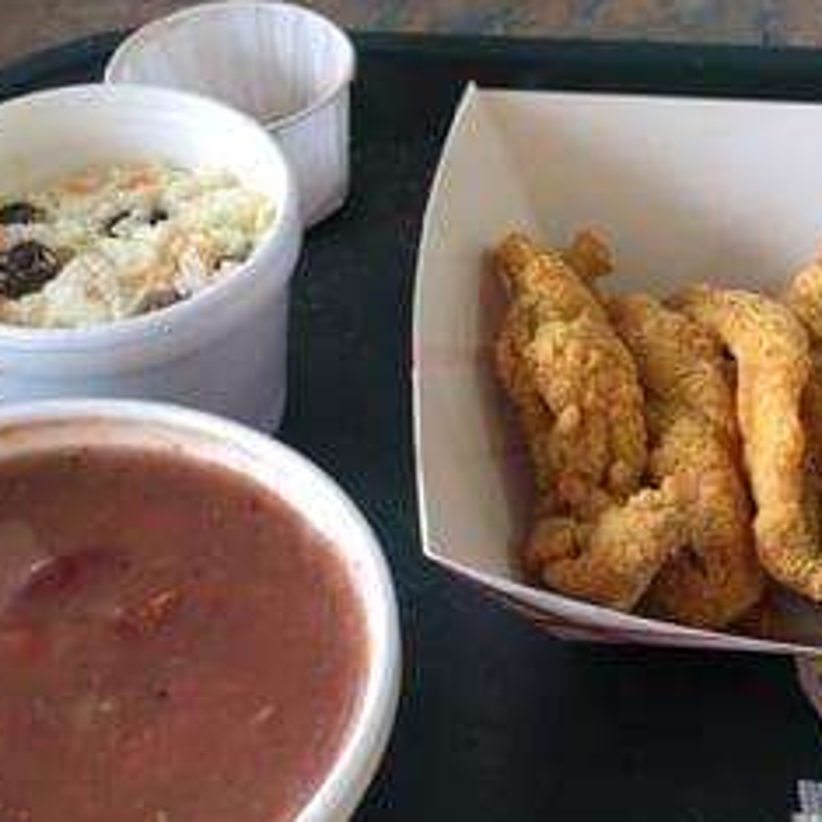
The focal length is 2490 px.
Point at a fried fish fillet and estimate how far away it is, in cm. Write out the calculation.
Location: (582, 428)
Edges: (522, 236), (620, 606)
Size in pixels = sqrt((620 - 522)**2 + (606 - 236)**2) = 383 px
Actual size ~ 6.3 cm
Distance = focal length * actual size / size in pixels = 2490 * 6.3 / 383 = 41.0 cm
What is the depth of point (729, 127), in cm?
45.8
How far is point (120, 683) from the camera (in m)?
0.351
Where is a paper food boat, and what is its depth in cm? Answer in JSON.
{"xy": [760, 236], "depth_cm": 46.5}
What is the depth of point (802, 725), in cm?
40.5
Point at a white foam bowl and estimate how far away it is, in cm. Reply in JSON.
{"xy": [117, 351], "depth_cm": 39.9}
